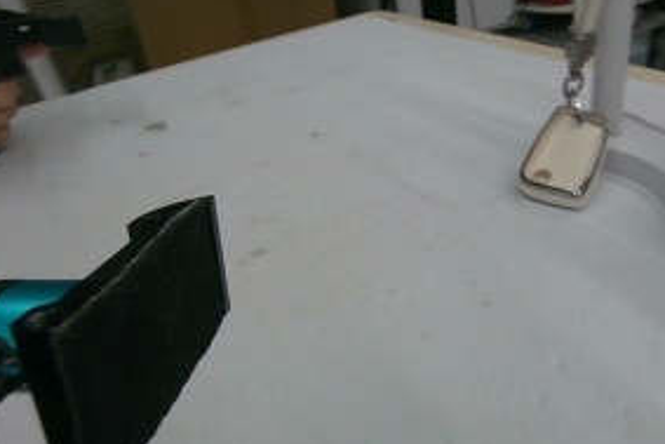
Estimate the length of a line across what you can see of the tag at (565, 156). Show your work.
Physical size ≈ 4.1 cm
Edges: (531, 145), (600, 168)
Size in pixels = √((600 - 531)² + (168 - 145)²) = 73 px
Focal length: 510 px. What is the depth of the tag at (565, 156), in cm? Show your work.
Distance = focal length × physical size / size in pixels = 510 × 4.1 / 73 = 28.6 cm
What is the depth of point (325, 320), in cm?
22.9
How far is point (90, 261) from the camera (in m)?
0.285
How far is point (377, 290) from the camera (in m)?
0.242
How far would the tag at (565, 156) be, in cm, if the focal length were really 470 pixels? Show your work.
Distance = focal length × physical size / size in pixels = 470 × 4.1 / 73 = 26.4 cm
